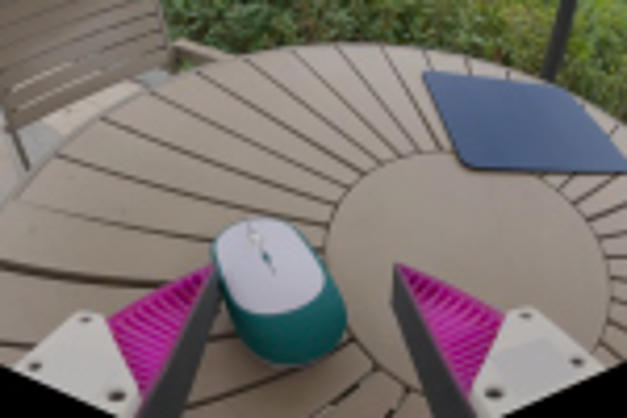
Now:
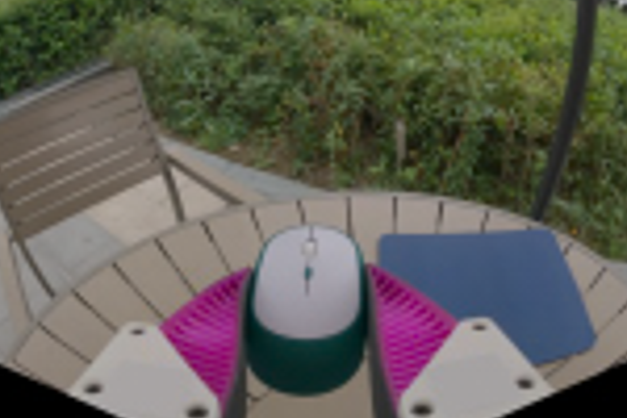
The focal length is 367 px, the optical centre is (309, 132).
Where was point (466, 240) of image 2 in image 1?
[494, 86]
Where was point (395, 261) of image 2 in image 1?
[441, 87]
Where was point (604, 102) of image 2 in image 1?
[585, 45]
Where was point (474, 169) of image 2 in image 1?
hidden
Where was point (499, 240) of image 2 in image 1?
[522, 90]
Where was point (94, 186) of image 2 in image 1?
[97, 72]
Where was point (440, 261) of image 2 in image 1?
[481, 92]
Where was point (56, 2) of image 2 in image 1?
out of view
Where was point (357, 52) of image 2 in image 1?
out of view
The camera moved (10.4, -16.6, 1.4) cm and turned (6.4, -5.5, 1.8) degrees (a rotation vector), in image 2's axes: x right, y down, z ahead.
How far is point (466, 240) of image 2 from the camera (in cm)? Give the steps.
Same point in image 1: (494, 86)
Lens distortion: too large to triangulate
Estimated depth ~ 42.4 cm
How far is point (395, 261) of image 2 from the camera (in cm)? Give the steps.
Same point in image 1: (441, 87)
Lens distortion: too large to triangulate
Estimated depth ~ 40.6 cm
